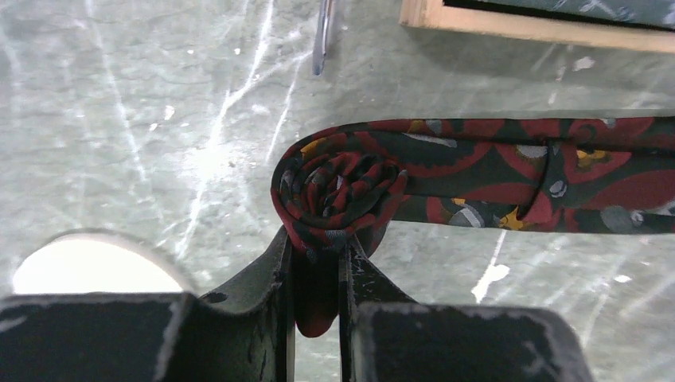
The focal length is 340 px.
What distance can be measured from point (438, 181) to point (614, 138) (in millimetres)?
89

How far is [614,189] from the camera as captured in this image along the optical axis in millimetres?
174

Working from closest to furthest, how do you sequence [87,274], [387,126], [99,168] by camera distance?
[387,126] → [99,168] → [87,274]

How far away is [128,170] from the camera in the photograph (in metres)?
0.194

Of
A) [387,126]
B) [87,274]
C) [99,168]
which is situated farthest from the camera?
[87,274]

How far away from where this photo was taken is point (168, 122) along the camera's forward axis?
18.1cm

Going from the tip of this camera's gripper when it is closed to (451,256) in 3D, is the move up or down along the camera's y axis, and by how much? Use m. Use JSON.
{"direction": "down", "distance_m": 0.022}

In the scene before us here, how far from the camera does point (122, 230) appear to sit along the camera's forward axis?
0.697 feet

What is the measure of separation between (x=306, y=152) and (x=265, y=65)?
0.050m

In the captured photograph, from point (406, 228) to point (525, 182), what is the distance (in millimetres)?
68

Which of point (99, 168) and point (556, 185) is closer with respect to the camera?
point (556, 185)

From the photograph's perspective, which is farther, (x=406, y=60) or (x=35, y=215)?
(x=35, y=215)

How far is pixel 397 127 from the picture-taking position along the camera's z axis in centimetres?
17.4

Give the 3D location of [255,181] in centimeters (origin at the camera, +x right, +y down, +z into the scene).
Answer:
(-4.6, -0.7, 19.4)

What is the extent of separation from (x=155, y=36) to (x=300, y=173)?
98mm

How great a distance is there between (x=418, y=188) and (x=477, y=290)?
0.094 meters

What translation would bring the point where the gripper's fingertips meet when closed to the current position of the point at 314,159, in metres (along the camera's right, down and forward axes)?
(-0.004, -0.033, 0.007)

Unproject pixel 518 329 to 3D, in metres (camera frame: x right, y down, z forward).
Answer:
(0.017, 0.013, 0.032)

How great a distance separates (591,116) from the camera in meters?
0.172

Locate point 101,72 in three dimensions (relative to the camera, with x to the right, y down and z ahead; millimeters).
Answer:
(-118, -61, 171)

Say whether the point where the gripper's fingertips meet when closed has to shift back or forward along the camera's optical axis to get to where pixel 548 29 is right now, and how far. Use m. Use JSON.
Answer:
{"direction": "back", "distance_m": 0.038}

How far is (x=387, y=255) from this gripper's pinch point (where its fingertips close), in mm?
78

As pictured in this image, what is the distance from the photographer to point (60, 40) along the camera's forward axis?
0.165 m

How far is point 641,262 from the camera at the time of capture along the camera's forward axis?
0.686ft

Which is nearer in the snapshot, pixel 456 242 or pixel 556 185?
pixel 556 185

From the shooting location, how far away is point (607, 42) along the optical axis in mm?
112

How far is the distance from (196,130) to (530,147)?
0.173 metres
